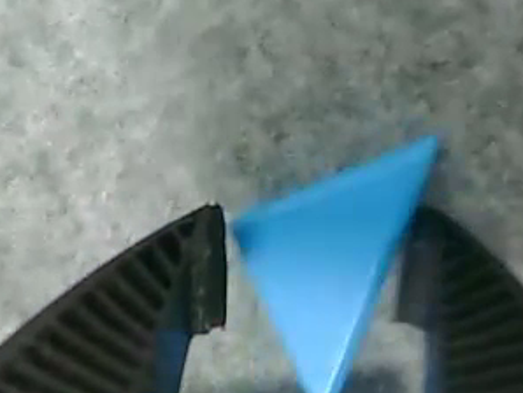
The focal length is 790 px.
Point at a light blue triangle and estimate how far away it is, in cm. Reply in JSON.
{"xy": [325, 274], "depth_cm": 11.4}
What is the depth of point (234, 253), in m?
0.130
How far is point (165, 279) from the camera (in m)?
0.110
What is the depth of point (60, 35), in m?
0.132
